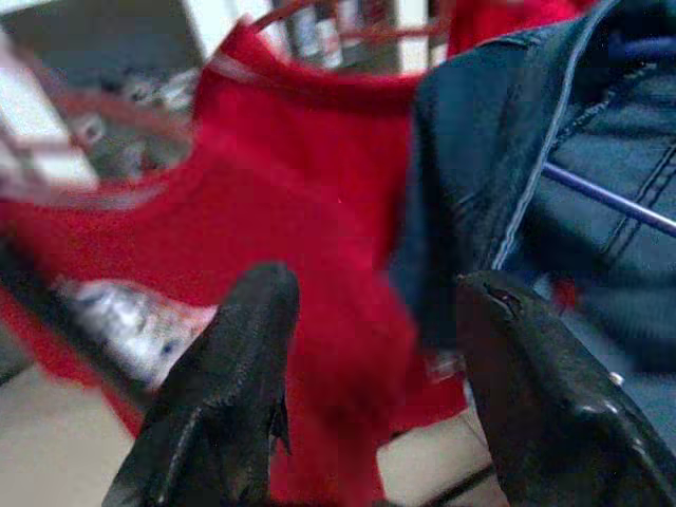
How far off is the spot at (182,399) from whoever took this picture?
61 mm, roughly.
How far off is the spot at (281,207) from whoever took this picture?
227 mm, roughly.
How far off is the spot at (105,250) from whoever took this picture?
299 mm, roughly.
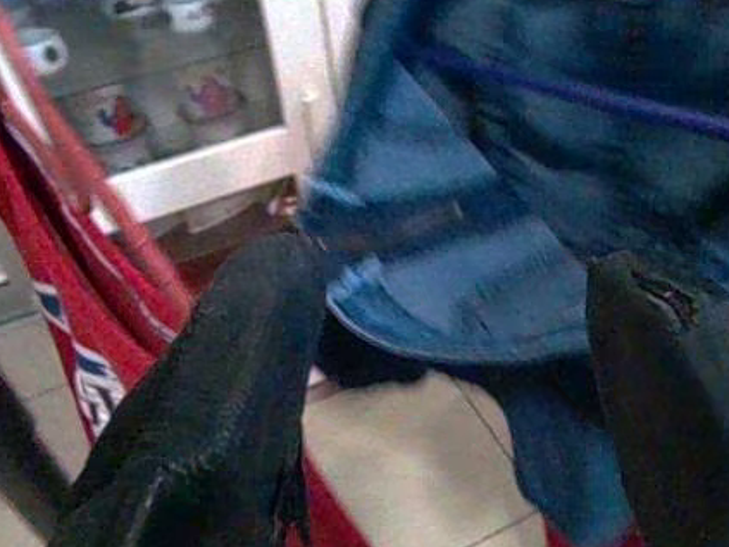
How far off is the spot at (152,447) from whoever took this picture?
62 mm, roughly.
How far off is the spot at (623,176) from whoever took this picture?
278 mm, roughly.
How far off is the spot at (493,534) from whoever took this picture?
917 mm, roughly.
